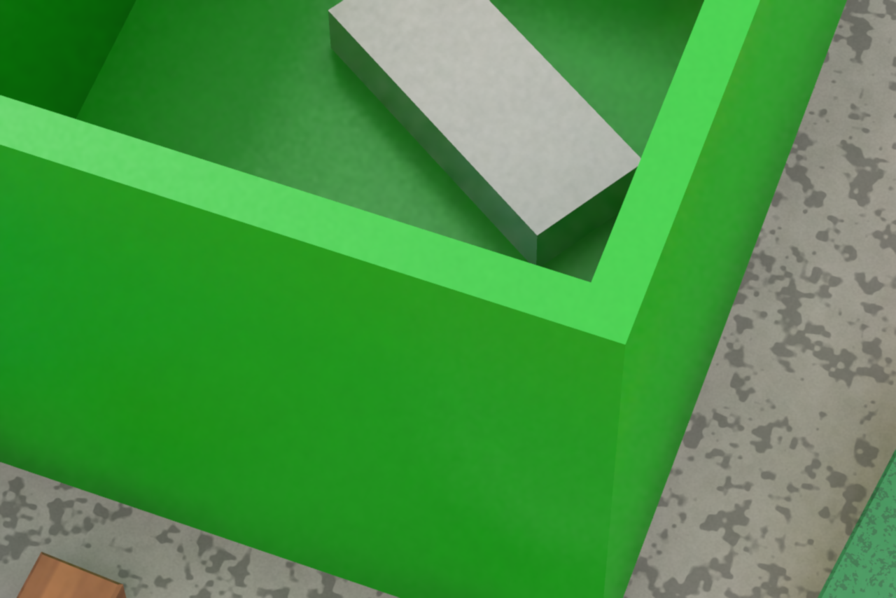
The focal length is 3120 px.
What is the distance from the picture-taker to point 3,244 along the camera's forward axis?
70.4 cm

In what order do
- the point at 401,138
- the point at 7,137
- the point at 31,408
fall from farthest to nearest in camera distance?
1. the point at 401,138
2. the point at 31,408
3. the point at 7,137

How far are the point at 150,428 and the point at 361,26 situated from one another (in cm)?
15.0

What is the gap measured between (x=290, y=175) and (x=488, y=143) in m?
0.058

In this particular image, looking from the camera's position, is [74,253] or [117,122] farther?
[117,122]

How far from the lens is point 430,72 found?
2.784 feet

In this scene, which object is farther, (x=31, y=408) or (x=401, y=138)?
(x=401, y=138)

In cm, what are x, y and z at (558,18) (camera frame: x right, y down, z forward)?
(3.1, -7.9, 87.9)

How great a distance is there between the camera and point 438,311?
0.655m

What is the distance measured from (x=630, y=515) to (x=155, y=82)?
206 millimetres

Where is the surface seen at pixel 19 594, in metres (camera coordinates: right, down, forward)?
(-0.108, 0.074, 0.782)

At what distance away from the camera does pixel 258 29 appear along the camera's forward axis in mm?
878

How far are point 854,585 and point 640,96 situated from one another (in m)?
0.174

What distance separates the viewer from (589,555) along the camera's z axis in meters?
0.732

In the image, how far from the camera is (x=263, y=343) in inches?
27.52

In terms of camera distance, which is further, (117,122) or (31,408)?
(117,122)

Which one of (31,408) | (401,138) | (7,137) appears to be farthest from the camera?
(401,138)

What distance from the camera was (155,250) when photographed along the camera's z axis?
0.679 meters

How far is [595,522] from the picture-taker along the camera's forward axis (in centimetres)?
71.6

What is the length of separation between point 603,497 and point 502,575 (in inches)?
2.60

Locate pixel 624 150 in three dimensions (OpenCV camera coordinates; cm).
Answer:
(4.7, -4.0, 83.6)

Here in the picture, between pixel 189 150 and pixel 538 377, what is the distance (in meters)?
0.222

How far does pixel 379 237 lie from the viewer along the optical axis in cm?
65.1
